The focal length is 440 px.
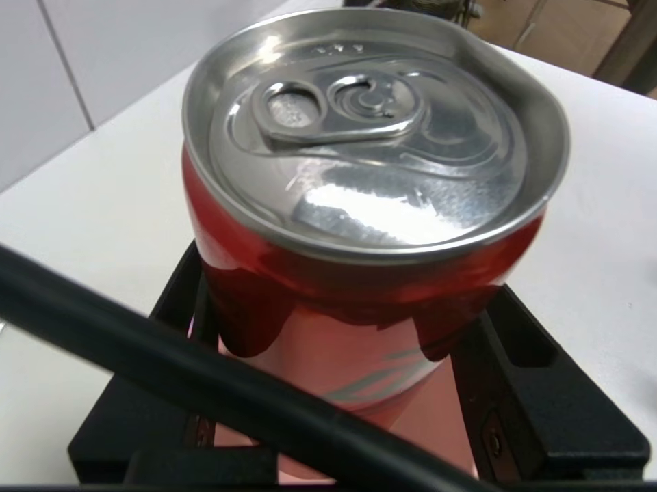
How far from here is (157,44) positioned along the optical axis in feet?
1.395

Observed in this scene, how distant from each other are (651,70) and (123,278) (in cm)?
137.8

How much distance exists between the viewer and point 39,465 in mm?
239

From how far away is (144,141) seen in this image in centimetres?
40.5

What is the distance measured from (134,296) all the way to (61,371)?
0.067 m

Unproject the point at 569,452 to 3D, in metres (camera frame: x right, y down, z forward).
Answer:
(0.038, 0.033, 0.072)

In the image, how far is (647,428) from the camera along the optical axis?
0.289m

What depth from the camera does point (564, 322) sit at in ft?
1.078

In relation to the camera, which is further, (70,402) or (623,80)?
(623,80)

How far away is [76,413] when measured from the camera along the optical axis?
0.845ft

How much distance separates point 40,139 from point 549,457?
0.425m

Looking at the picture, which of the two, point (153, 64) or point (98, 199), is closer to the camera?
point (98, 199)

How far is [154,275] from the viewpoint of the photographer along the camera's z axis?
0.321 m

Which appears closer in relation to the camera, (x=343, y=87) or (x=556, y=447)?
(x=556, y=447)

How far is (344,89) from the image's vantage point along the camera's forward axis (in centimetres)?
9.7

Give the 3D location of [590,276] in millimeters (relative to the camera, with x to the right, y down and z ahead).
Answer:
(201, 24, 356)

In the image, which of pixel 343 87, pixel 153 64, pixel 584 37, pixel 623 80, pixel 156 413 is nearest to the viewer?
pixel 156 413

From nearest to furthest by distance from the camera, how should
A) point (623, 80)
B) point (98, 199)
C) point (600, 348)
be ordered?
point (600, 348) < point (98, 199) < point (623, 80)

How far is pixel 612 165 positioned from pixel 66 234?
1.610 ft

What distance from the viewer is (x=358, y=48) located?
105mm

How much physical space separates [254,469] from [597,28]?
2018mm

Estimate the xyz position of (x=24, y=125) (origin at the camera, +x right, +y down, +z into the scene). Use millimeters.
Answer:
(-249, -99, 340)

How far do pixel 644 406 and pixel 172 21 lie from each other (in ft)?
1.640
